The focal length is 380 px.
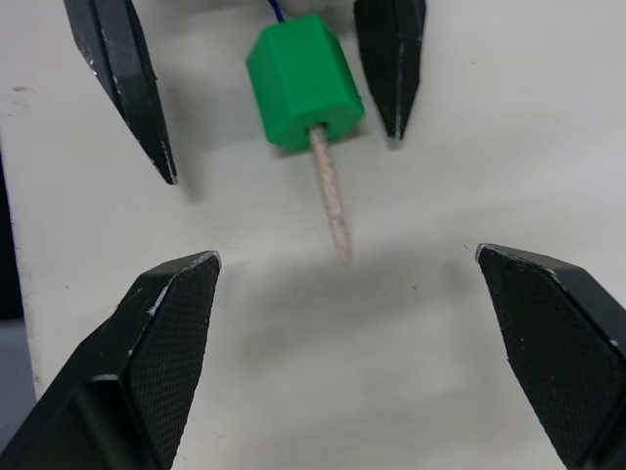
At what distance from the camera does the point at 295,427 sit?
11.0 cm

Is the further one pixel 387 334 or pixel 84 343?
pixel 387 334

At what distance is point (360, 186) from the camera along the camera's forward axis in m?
0.13

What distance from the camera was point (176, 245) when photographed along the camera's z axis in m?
0.12

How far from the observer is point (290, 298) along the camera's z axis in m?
0.12

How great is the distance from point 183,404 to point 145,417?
0.02 metres

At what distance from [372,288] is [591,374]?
64mm

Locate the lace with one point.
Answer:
(331,202)

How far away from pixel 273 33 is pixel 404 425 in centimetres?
12.3

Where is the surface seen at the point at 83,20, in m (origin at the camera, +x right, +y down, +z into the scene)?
(-0.059, -0.054, 0.096)

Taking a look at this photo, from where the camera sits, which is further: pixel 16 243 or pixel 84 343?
pixel 16 243

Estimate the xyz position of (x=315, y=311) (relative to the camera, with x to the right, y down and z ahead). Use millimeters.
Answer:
(1, 24, 117)

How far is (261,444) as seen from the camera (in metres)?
0.11

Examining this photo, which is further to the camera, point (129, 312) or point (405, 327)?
point (405, 327)

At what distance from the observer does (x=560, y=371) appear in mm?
69

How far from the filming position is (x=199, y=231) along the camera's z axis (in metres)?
0.12

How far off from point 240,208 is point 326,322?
0.05 meters

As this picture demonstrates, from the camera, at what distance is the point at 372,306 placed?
0.389 ft
